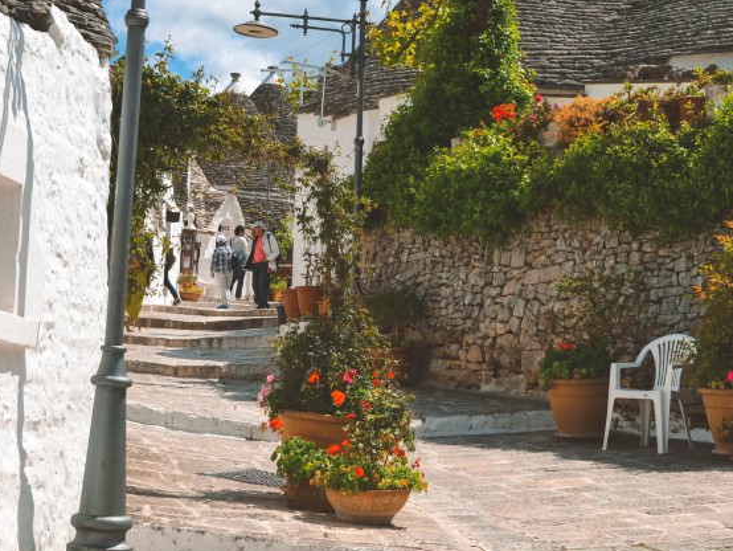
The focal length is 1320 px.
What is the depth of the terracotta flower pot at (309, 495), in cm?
804.7
